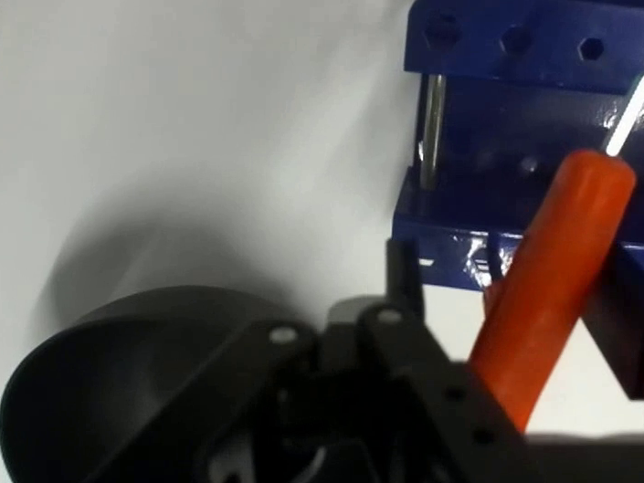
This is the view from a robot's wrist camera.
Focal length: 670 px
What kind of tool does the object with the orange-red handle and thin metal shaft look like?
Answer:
a screwdriver
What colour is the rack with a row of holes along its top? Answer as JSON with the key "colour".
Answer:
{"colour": "blue"}
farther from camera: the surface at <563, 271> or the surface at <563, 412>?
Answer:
The surface at <563, 412>.
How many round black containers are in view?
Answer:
one
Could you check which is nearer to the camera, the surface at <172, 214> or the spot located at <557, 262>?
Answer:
The spot located at <557, 262>.
